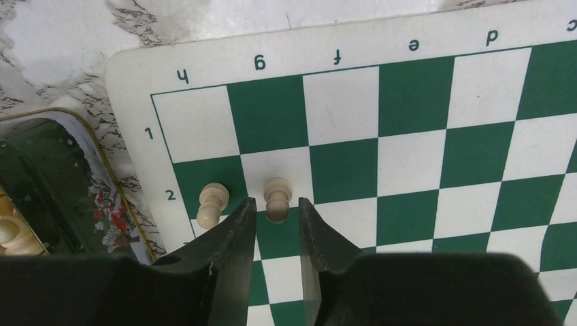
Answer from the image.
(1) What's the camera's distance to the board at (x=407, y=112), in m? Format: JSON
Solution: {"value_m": 0.152}
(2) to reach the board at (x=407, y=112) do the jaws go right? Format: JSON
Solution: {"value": true}
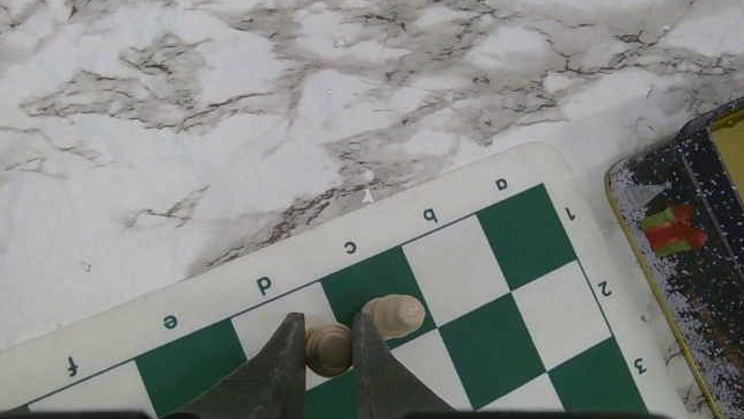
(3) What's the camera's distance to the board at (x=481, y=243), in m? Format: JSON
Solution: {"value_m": 0.216}
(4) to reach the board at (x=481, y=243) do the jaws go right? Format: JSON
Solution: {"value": true}
